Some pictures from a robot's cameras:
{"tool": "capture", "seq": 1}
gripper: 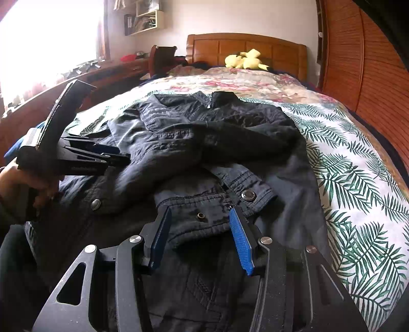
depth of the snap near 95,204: 15 centimeters
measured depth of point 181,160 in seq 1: 20 centimeters
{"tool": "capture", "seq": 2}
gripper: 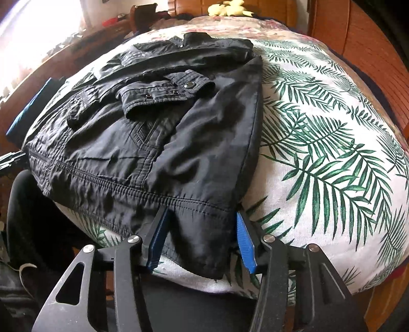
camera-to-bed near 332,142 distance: 14 centimeters
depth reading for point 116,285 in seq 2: 4 centimeters
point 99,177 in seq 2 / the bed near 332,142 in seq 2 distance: 27 centimeters
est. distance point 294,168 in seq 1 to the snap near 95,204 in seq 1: 28 centimeters
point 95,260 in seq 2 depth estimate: 5 centimeters
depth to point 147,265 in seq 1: 6 centimeters
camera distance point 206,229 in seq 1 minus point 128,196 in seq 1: -3 centimeters
